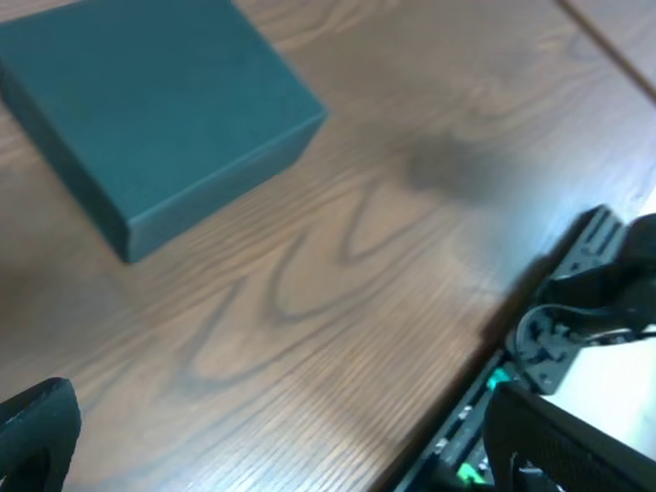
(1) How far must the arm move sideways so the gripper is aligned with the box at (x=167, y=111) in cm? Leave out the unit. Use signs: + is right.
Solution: -8.2
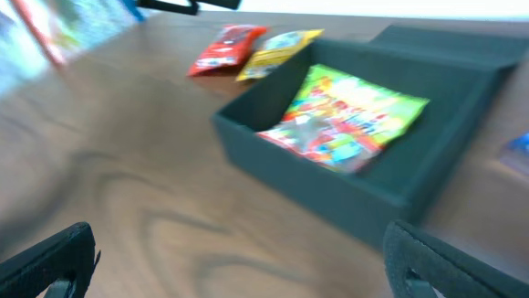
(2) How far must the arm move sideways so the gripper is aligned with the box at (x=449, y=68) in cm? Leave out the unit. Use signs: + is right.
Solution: +20.6
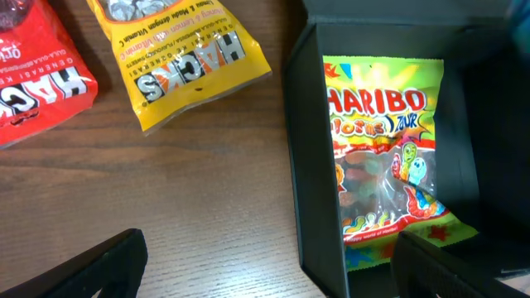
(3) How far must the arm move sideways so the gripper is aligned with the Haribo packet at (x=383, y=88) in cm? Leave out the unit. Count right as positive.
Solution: +10.5
